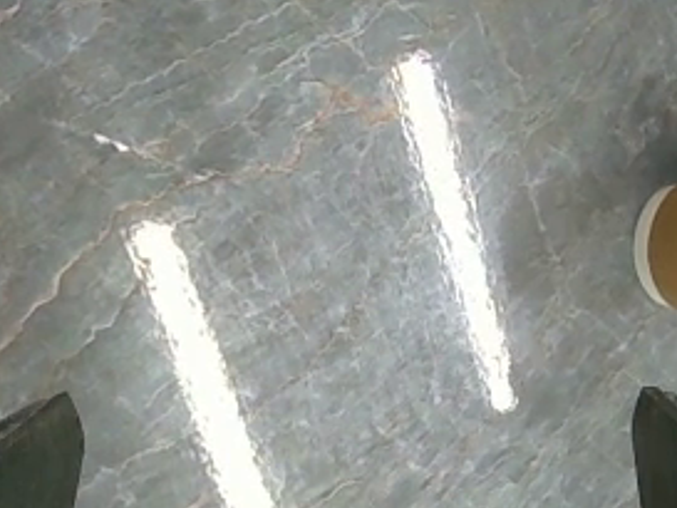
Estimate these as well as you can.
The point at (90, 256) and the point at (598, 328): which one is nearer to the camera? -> The point at (90, 256).
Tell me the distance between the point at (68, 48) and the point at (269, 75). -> 7.5cm.
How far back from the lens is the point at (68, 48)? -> 33.4cm.
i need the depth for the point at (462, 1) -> 41.2cm.
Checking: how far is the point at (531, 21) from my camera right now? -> 43.1cm.
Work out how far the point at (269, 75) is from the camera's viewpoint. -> 37.0cm.
